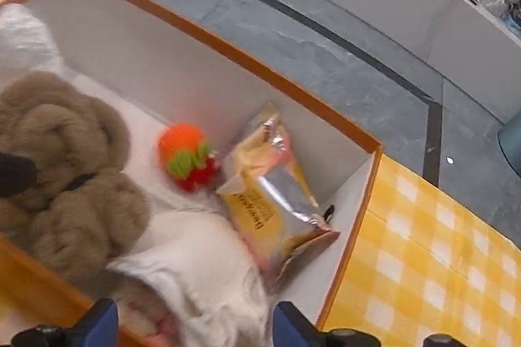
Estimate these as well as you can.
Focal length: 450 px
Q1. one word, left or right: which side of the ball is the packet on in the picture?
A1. Right

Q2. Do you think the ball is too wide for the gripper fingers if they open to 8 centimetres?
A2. No

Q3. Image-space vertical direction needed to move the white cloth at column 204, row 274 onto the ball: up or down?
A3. Up

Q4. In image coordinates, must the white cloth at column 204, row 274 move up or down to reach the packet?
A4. Up

